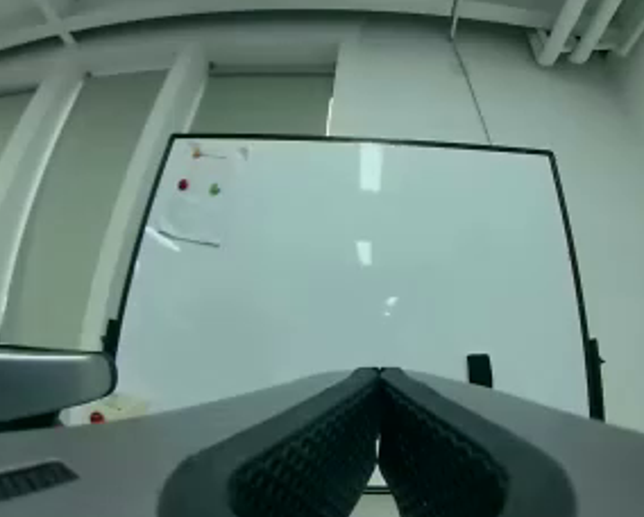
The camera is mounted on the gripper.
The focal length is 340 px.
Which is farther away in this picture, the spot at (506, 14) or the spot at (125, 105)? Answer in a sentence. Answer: The spot at (125, 105) is the more distant one.
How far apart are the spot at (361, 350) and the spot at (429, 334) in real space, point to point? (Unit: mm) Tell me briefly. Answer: ~162 millimetres
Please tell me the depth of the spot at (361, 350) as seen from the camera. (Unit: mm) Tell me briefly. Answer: 791 millimetres.
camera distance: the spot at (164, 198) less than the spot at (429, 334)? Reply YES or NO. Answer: NO
